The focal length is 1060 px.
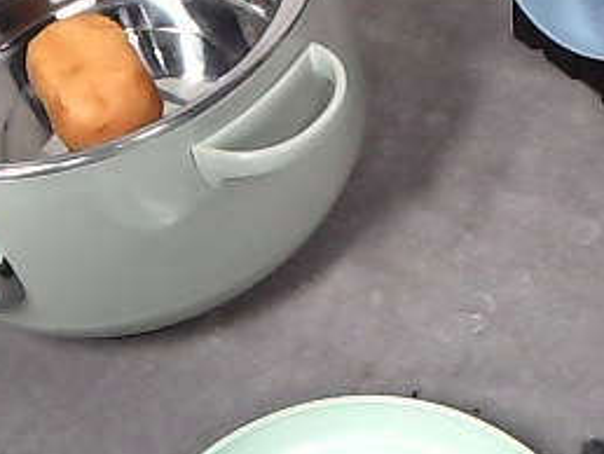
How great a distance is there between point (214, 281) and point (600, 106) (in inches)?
8.87

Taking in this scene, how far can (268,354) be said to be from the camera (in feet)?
1.609

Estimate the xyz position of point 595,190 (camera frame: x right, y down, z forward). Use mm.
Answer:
(142, -18, 515)

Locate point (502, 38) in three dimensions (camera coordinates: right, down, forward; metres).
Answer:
(0.111, -0.105, 0.590)

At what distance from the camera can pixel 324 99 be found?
1.452 ft

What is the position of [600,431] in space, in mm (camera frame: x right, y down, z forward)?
(123, 85, 439)

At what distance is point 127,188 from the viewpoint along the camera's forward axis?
410 millimetres

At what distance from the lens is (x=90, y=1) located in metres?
0.555

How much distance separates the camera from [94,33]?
50.1 cm

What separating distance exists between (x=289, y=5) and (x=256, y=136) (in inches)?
2.23

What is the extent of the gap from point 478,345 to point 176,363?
14.0 cm

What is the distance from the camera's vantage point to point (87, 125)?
48.1cm

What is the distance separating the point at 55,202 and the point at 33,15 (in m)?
0.175

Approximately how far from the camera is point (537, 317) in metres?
0.477

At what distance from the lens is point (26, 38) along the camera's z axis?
54.6 cm

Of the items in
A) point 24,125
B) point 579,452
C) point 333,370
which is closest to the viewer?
point 579,452

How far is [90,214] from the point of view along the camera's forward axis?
0.416 meters

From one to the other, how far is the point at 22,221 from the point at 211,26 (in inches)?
7.15

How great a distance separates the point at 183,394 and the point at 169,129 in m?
0.141

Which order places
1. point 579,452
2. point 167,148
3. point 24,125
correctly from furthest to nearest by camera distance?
point 24,125, point 579,452, point 167,148

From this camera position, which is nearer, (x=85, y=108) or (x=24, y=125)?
(x=85, y=108)

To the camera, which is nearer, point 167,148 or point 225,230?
point 167,148

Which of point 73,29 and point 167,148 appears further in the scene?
point 73,29
